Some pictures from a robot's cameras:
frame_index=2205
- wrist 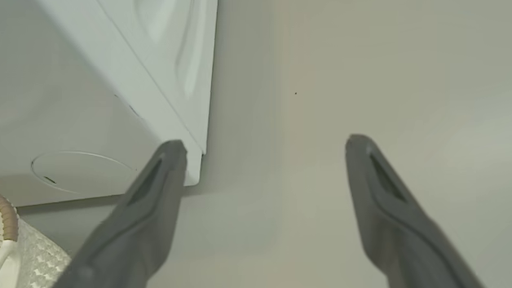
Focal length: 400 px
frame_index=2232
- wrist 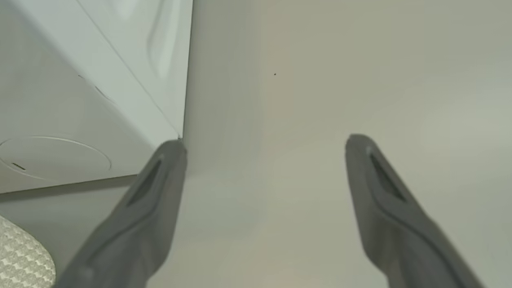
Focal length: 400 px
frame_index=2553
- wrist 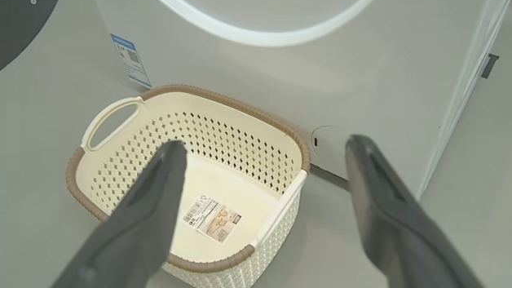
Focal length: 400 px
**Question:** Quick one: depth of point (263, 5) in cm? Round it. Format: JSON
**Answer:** {"estimate_cm": 47}

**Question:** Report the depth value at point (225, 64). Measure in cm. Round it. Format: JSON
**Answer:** {"estimate_cm": 58}

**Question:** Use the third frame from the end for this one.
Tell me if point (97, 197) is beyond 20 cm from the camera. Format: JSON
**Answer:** {"estimate": true}

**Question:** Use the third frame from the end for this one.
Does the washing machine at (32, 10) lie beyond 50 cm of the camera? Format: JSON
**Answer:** {"estimate": false}

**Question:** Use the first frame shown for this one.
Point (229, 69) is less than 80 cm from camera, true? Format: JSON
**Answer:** {"estimate": true}

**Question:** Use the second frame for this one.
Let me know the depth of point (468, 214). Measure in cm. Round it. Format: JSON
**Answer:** {"estimate_cm": 38}

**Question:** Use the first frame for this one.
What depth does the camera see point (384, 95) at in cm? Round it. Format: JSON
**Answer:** {"estimate_cm": 49}

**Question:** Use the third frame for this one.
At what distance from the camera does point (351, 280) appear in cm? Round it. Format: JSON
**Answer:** {"estimate_cm": 53}

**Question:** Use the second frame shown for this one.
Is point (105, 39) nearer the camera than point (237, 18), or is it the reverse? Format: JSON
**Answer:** {"estimate": "point (105, 39)"}

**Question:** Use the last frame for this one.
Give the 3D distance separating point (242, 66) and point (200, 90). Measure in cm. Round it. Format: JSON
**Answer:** {"estimate_cm": 8}

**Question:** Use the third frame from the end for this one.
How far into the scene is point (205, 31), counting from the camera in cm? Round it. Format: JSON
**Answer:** {"estimate_cm": 54}

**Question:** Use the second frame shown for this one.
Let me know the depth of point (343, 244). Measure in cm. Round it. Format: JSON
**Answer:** {"estimate_cm": 40}

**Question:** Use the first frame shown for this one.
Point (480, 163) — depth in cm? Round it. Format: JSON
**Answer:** {"estimate_cm": 42}

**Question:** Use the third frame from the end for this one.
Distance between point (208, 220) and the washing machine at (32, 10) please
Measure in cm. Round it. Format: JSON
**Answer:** {"estimate_cm": 30}

